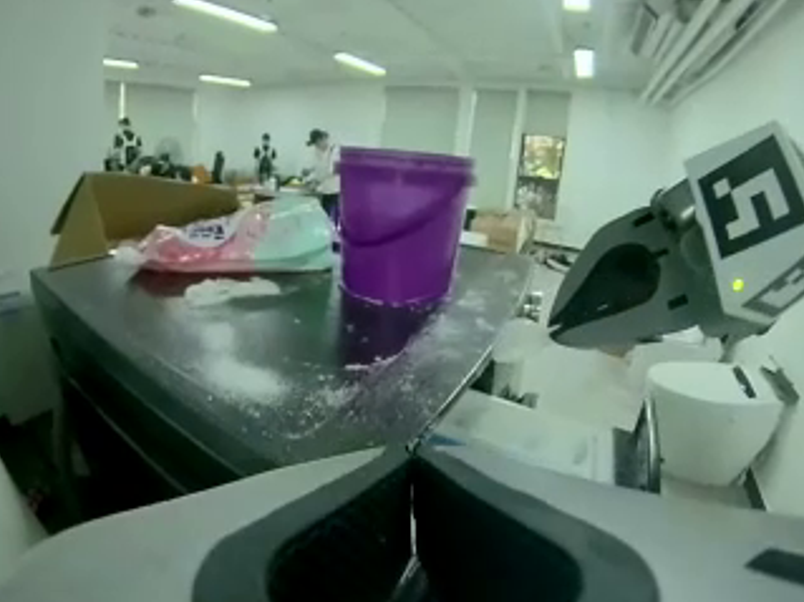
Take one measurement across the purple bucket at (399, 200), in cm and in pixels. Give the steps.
Physical size ≈ 12.8 cm
Edges: (341, 226), (459, 226)
Size in pixels = 459 - 341 = 118 px
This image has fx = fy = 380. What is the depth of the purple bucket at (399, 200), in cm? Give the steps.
Depth = focal length * physical size / size in pixels = 380 * 12.8 / 118 = 41.2 cm
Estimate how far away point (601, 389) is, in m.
2.27
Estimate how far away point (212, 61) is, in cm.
443.3
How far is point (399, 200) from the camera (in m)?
0.38
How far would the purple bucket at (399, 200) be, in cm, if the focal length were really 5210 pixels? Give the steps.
Depth = focal length * physical size / size in pixels = 5210 * 12.8 / 118 = 565.2 cm
